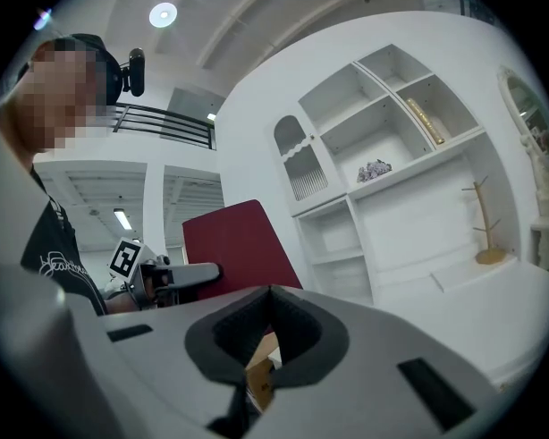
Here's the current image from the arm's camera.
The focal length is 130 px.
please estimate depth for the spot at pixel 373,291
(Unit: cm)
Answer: The spot at pixel 373,291 sits about 43.6 cm away.
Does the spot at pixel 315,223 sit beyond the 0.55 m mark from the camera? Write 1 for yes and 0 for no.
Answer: 1
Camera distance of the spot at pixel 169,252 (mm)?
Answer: 4643 mm or so.
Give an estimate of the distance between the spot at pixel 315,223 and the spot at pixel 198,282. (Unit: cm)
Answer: 74.9 cm
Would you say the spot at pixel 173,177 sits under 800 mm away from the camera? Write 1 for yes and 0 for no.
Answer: 0
